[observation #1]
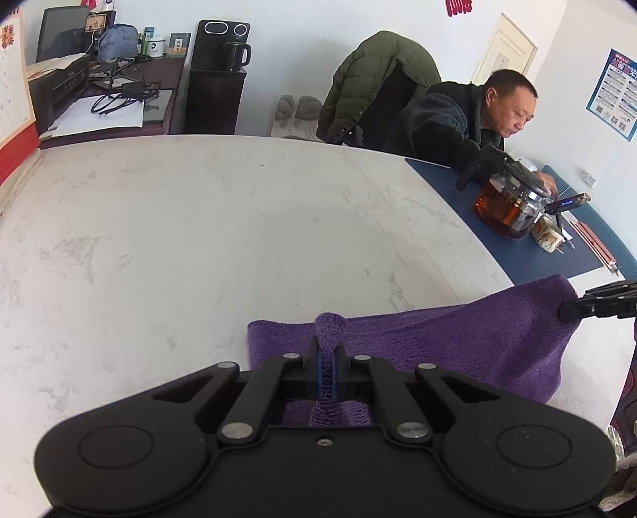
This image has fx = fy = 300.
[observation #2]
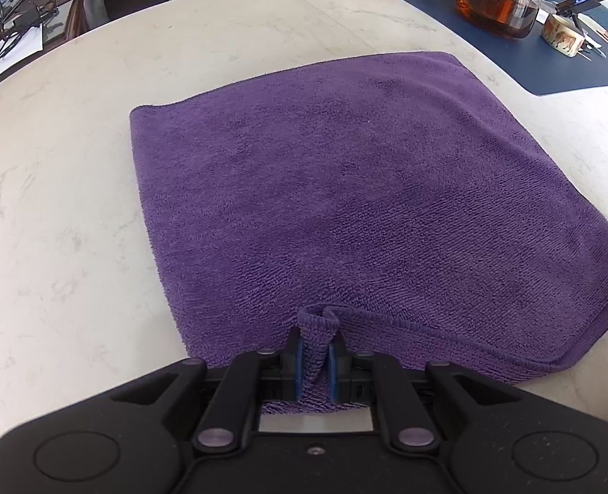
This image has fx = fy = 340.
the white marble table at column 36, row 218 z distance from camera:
201 mm
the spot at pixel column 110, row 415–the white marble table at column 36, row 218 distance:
226 mm
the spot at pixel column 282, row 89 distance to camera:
257 mm
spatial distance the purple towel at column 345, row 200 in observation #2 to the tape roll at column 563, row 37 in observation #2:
573 mm
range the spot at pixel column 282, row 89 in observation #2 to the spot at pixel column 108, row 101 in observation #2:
168 mm
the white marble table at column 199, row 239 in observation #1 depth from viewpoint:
280 mm
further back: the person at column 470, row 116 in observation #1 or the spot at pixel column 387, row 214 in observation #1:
The person at column 470, row 116 in observation #1
